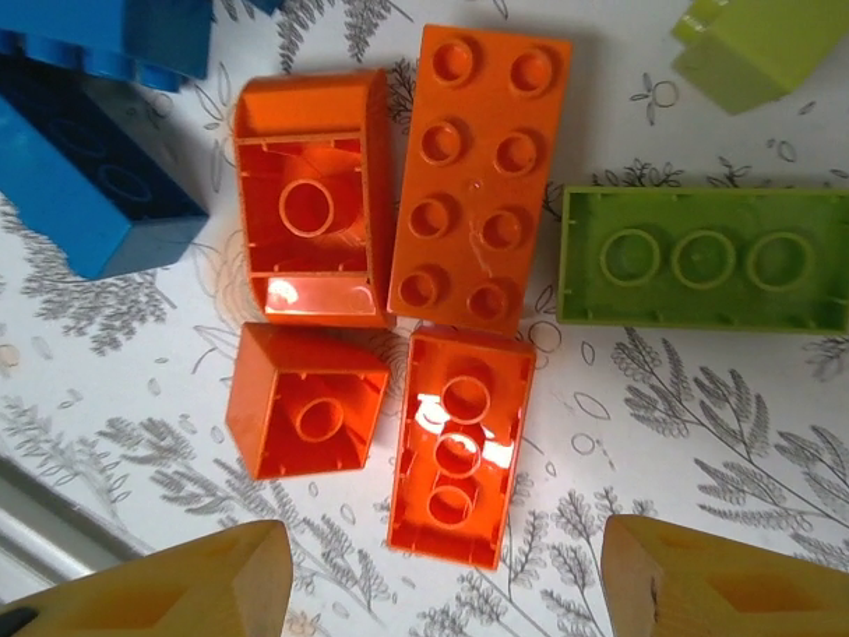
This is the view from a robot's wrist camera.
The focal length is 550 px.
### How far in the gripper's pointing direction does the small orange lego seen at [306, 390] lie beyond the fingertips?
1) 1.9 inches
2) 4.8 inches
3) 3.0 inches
1) 1.9 inches

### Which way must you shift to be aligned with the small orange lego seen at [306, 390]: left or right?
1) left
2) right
1) left

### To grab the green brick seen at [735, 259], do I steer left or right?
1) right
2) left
1) right

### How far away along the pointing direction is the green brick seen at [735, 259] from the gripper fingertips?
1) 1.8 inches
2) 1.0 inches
1) 1.8 inches

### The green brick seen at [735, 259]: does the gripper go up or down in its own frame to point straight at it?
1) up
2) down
1) up

